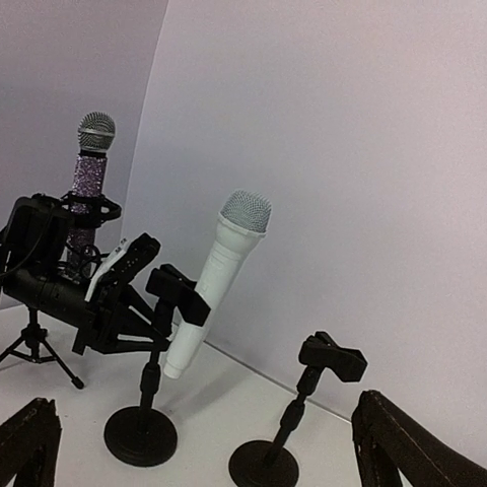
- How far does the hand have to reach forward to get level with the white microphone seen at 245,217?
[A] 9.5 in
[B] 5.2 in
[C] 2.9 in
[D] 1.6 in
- A
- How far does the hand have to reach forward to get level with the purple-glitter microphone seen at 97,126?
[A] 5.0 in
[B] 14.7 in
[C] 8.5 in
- B
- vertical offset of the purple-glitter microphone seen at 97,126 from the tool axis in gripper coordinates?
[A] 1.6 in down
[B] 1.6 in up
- B
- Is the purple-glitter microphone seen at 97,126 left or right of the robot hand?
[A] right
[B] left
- B
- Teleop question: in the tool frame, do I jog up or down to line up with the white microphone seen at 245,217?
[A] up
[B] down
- B
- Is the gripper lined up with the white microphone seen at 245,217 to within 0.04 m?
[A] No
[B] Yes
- A
